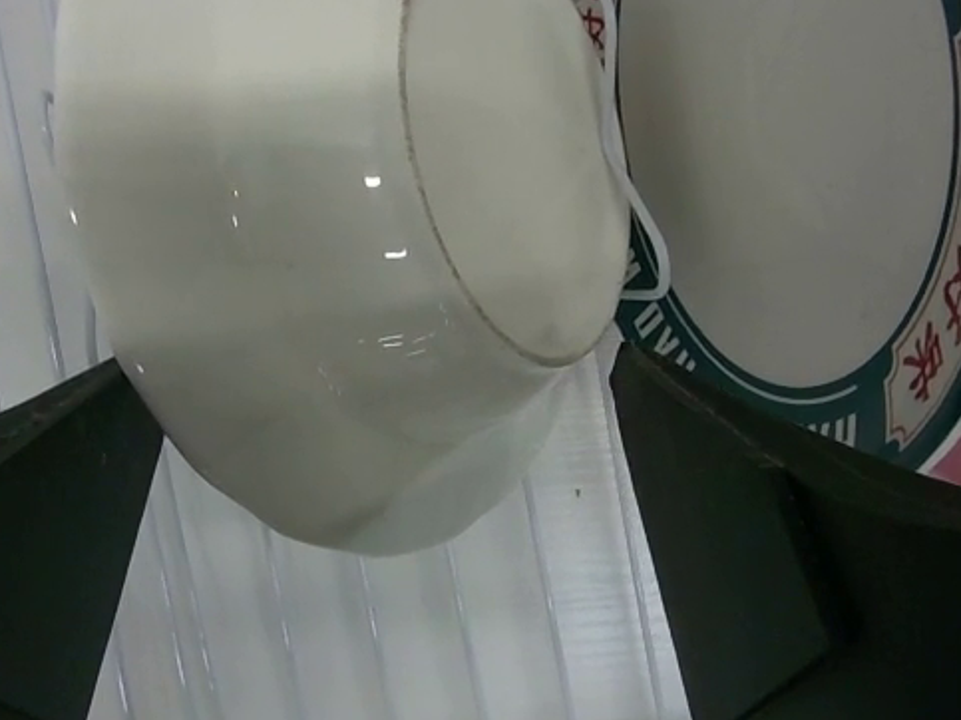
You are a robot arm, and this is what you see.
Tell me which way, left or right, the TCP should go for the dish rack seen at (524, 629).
That's right.

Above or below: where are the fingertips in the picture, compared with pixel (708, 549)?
The fingertips appear above pixel (708, 549) in the picture.

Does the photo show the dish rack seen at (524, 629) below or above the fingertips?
The dish rack seen at (524, 629) appears below the fingertips in the photo.

